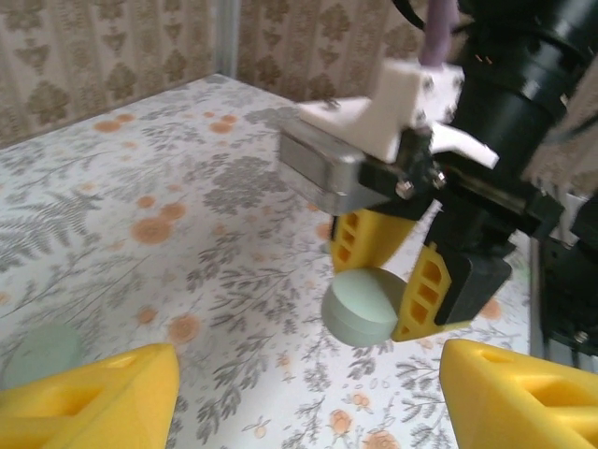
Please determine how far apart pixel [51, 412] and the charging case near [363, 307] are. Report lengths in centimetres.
Close to 14 cm.
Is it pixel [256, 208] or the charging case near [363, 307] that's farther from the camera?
Pixel [256, 208].
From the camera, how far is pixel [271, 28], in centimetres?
Close to 80 cm.
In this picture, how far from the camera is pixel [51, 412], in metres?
Its depth is about 0.07 m.
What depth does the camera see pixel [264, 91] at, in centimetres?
Pixel [264, 91] sits about 81 cm away.
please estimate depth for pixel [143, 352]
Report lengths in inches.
Somewhere near 3 in.
